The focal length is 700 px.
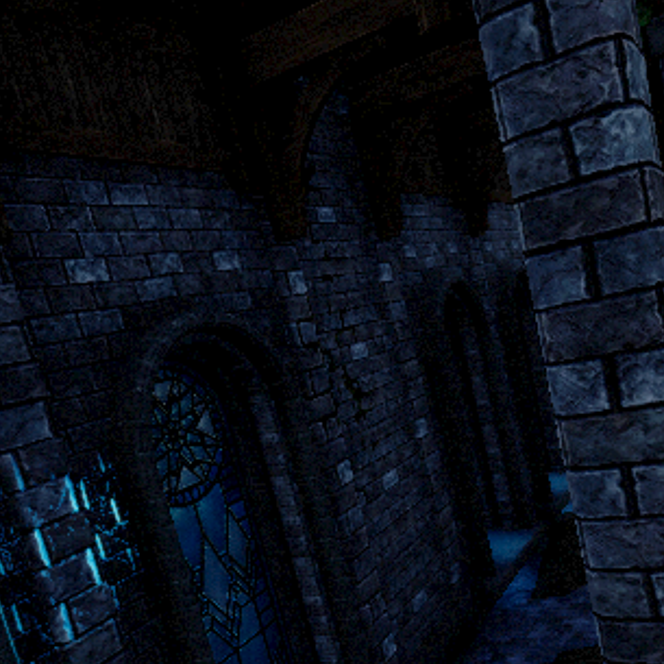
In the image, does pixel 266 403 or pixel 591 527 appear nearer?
pixel 591 527

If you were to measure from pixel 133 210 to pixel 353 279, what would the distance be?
9.73 ft

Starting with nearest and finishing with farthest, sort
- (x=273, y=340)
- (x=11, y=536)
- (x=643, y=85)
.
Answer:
(x=643, y=85)
(x=11, y=536)
(x=273, y=340)

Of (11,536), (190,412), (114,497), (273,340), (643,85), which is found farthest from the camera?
(273,340)

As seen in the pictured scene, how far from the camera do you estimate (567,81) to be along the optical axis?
2.31 m

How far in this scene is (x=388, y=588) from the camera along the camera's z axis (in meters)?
7.33

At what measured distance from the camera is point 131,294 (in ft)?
17.8

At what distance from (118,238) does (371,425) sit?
11.3ft

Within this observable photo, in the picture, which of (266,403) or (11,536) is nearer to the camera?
(11,536)

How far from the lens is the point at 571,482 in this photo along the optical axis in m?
2.46

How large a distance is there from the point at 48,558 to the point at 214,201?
3.29 meters

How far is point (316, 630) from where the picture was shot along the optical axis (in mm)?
6349

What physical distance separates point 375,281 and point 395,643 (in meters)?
4.14

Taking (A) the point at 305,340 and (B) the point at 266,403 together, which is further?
(A) the point at 305,340

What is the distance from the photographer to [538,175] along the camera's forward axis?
239 centimetres

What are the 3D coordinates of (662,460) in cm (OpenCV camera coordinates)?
(115, 45, 224)

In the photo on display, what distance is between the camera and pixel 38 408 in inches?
179

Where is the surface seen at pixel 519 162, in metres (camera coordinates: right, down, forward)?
(0.66, -0.57, 2.44)

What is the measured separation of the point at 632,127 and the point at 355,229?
6.09 metres

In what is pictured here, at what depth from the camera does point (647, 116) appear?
2.37 metres

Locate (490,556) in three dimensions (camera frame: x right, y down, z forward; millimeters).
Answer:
(2183, 3073, 8984)

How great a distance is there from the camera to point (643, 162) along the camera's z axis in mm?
2244

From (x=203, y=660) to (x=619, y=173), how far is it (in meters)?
4.27
